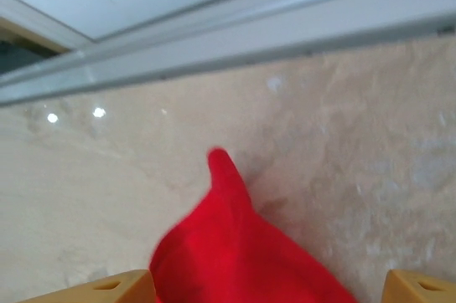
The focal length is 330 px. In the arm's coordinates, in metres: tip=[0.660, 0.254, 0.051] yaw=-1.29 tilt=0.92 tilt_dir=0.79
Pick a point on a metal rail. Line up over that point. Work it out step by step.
Metal rail: pixel (251, 33)
Where the gripper would land: (304, 282)
Gap right in the image ≈ -0.028 m
Gap up in the image ≈ 0.116 m
Image right, in the arm's axes = (cos(yaw), sin(yaw)) = (cos(-1.29), sin(-1.29)) = (0.277, -0.961)
Image up, in the arm's axes = (-sin(yaw), cos(yaw)) = (0.961, 0.277)
Move = gap right · image right + gap up · image up = -0.028 · (0.277, -0.961) + 0.116 · (0.961, 0.277) = (0.104, 0.059) m
Goal = tip + move = (0.660, 0.254) + (0.104, 0.059) = (0.764, 0.313) m
Length of the move = √(0.104² + 0.059²) = 0.120 m
Lined up before the move (within 0.02 m)? 0.120 ≥ 0.02, so no
